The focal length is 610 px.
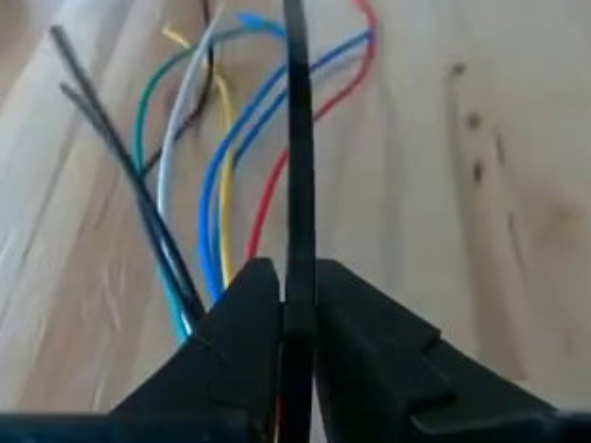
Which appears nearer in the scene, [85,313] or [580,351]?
[580,351]

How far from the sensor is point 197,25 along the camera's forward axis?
25.7cm

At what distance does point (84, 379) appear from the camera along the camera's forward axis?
149 millimetres

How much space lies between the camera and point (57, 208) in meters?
0.19

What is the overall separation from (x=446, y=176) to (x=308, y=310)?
9.5 cm

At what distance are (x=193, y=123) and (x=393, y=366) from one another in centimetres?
15.7

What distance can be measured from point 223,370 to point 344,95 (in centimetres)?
15.2

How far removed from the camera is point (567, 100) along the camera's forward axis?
0.602 ft

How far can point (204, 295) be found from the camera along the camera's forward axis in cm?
15.9

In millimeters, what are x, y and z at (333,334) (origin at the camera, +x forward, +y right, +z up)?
(81, 5, -15)

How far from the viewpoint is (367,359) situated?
0.07m

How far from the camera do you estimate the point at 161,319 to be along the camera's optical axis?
15.7 centimetres

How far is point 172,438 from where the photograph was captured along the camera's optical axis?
0.114 feet

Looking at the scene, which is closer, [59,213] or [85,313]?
[85,313]

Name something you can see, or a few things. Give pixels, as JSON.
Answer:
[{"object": "thin black ziptie", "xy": [299, 102]}, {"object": "fanned wires", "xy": [227, 136]}]

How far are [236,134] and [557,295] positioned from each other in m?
0.11

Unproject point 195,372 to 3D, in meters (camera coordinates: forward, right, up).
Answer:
(0.065, -0.011, -0.016)

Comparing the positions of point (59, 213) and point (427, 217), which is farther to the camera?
point (59, 213)
